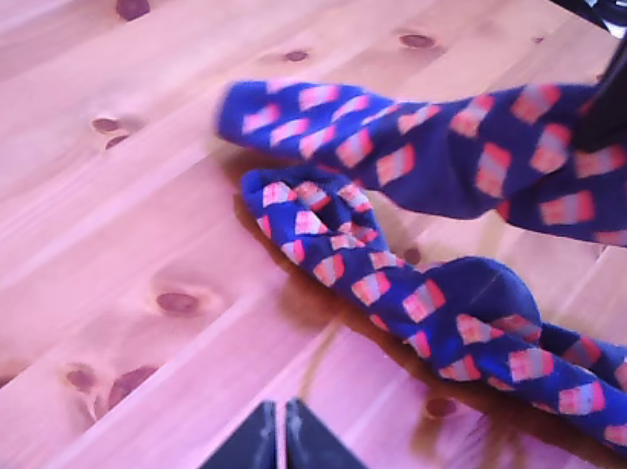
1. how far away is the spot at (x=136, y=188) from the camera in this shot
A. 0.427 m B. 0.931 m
A.
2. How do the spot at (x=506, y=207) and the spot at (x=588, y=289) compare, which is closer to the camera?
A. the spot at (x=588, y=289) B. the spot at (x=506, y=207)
B.
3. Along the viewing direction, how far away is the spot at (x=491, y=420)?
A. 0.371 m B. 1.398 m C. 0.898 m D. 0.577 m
A.
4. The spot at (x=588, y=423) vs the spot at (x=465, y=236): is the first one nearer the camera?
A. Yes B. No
A.
